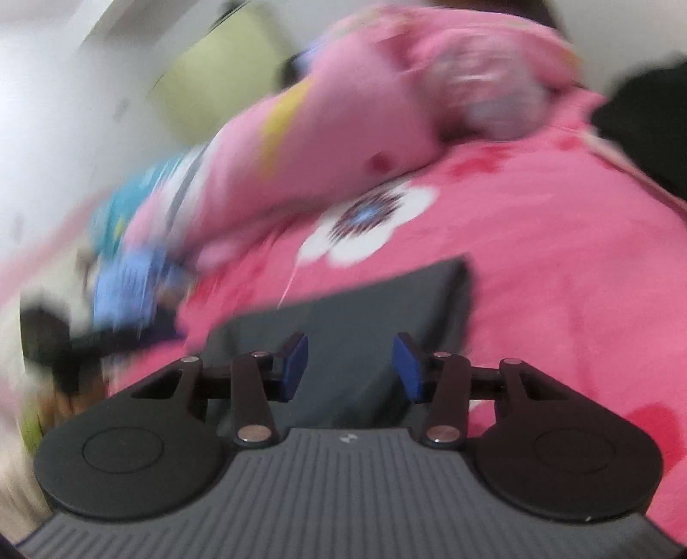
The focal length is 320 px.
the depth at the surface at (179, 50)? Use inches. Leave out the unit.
82
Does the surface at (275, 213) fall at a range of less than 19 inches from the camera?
No.
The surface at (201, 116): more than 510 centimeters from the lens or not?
No.
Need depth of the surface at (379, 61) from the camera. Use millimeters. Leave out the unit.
452
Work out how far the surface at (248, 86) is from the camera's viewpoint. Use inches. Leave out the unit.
76
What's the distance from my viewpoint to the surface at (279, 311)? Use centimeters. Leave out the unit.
33
